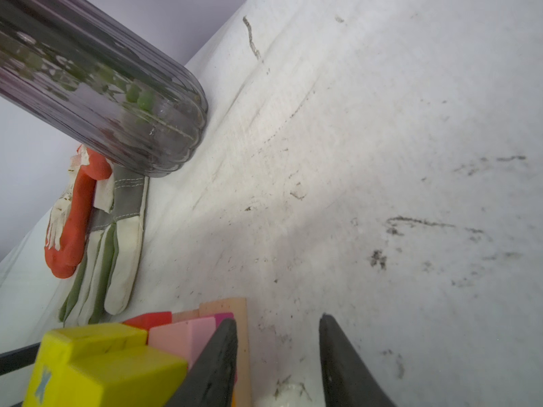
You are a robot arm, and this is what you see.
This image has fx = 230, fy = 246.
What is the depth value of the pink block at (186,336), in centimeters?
10 centimeters

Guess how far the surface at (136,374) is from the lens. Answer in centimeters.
8 centimeters

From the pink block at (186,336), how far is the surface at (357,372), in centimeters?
7 centimeters

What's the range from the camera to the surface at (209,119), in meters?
0.21 meters

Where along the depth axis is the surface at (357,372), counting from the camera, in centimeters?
7 centimeters

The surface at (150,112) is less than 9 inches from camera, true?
Yes

